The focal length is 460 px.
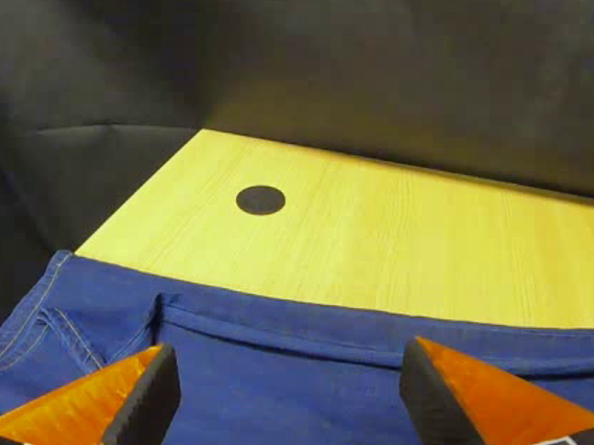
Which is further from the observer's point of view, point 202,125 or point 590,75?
point 202,125

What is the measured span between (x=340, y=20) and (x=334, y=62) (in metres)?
0.056

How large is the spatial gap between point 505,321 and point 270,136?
37.7cm

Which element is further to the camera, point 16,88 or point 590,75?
point 16,88

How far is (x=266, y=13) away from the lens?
0.443 metres

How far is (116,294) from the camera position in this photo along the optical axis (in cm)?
34.5

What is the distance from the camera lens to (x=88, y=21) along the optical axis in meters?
0.504

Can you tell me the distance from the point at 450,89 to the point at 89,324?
1.429 ft

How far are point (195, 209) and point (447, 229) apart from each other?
25.5 cm

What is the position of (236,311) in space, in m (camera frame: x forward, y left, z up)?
(0.334, 0.045, -0.077)

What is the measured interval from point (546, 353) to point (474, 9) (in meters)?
0.367

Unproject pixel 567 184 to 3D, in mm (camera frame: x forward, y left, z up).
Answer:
(482, -332, 43)

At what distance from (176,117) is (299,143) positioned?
6.90 inches

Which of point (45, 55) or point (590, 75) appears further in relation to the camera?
point (45, 55)

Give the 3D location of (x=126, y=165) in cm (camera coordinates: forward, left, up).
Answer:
(65.6, 26.3, 9.4)

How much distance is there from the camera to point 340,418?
28.1 centimetres

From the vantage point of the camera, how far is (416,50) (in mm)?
429

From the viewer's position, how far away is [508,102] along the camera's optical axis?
440 millimetres

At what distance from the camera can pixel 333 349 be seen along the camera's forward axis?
1.029 ft

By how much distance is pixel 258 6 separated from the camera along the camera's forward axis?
43.8 centimetres

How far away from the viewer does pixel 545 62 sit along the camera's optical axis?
0.396m
